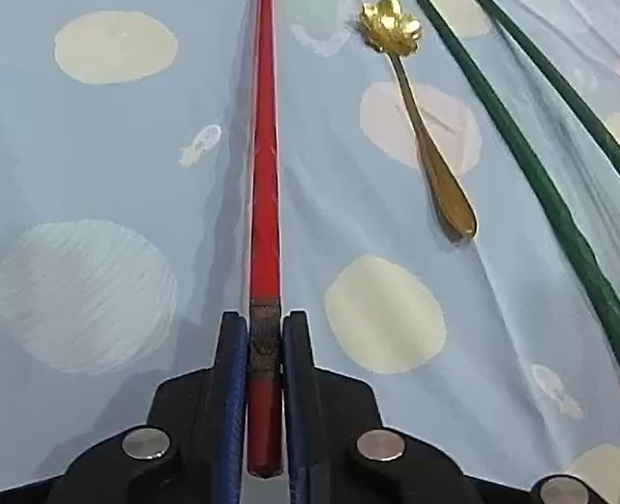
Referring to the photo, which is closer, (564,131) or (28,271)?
(28,271)

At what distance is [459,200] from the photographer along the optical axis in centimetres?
18.4

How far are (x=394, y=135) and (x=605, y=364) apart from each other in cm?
10.4

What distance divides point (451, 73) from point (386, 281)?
10.7 centimetres

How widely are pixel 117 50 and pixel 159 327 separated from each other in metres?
0.111

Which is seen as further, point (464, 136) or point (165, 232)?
point (464, 136)

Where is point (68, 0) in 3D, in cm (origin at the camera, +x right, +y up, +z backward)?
(-9.8, 10.1, -21.2)

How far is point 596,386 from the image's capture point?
0.159 meters

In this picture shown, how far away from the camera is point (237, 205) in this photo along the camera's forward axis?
0.568 ft

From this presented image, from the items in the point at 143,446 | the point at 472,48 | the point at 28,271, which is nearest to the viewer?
the point at 143,446

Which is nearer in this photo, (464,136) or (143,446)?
(143,446)

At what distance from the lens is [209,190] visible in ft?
0.572

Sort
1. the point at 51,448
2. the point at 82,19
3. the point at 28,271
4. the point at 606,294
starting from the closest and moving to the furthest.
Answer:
the point at 51,448 → the point at 28,271 → the point at 606,294 → the point at 82,19

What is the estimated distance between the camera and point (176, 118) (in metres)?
0.187

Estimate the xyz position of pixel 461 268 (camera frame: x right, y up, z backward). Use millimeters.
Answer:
(46, -6, -175)

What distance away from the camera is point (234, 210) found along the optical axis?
17.2 cm

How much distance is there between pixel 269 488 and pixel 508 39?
0.219 meters

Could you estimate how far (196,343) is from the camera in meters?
0.147

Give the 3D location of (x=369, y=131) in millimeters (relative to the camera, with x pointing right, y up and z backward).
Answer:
(21, 41, -201)

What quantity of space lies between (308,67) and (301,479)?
17.0cm

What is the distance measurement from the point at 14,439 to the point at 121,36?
15.1 cm

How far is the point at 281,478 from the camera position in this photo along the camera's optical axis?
0.132 m

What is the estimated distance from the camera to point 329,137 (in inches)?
7.68
